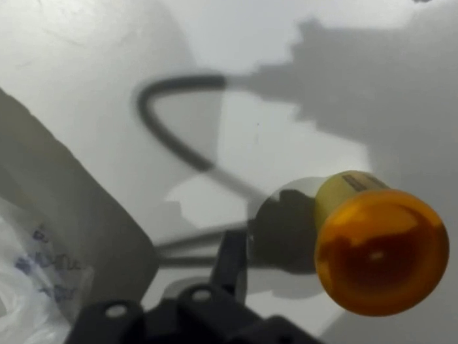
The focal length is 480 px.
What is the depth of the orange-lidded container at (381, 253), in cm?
17.8
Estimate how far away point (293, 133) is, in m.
0.22
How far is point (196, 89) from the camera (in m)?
0.21
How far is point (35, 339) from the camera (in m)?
0.17
